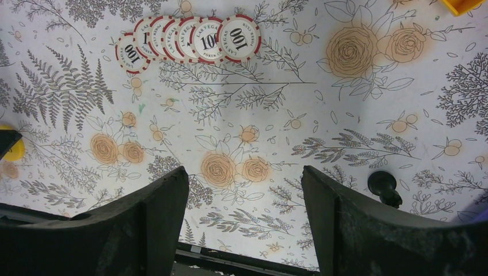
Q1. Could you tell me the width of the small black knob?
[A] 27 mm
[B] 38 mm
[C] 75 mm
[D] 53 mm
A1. B

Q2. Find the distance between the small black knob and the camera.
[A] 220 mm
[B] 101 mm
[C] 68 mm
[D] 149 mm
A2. A

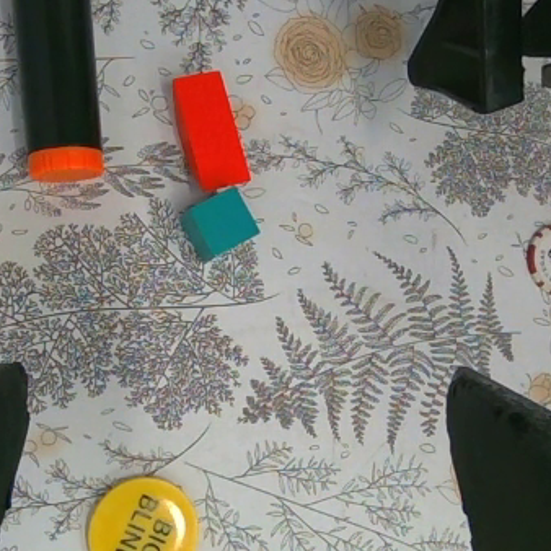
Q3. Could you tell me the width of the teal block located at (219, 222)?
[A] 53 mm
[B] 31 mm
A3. B

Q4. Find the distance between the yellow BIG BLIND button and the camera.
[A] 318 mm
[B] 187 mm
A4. A

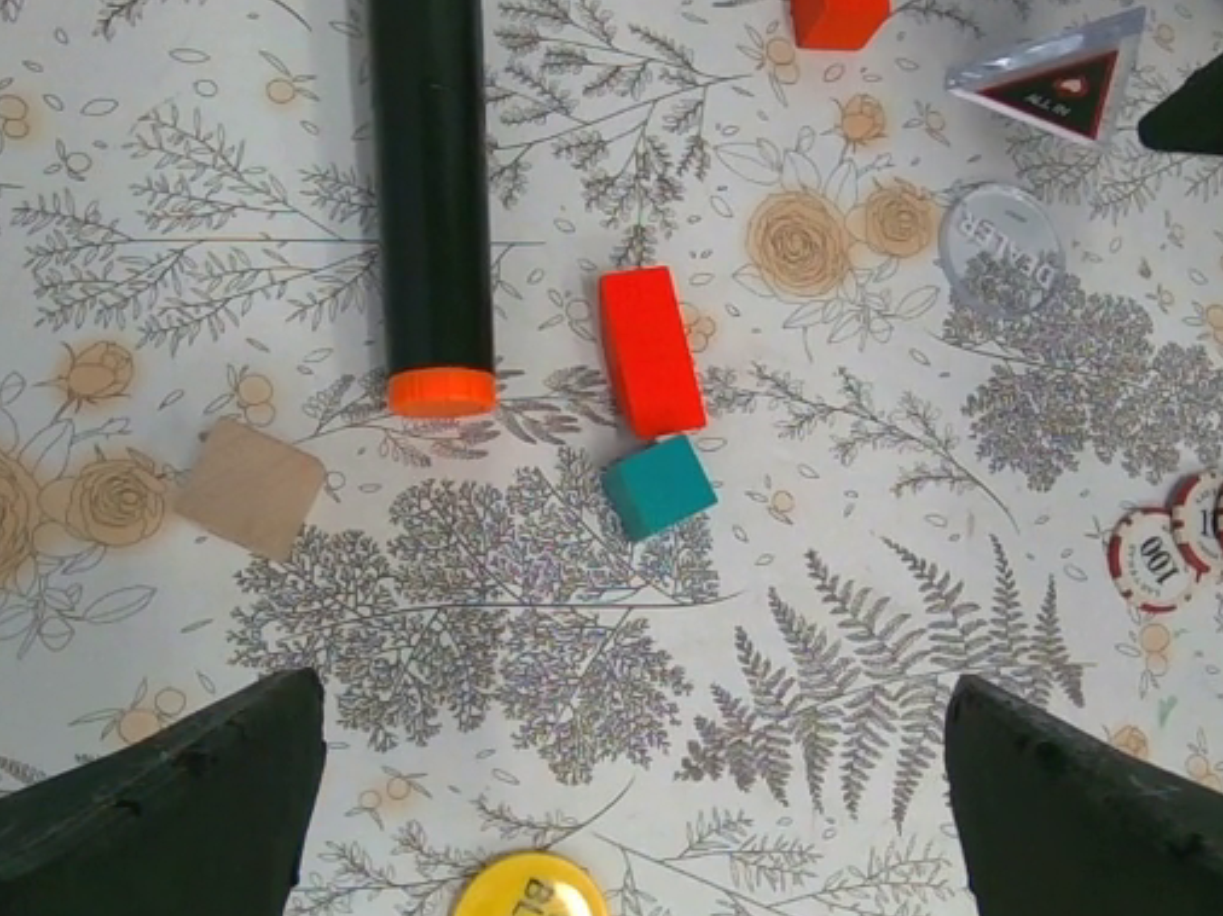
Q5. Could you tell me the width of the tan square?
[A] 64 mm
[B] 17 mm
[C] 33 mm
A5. C

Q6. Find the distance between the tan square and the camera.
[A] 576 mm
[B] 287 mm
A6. B

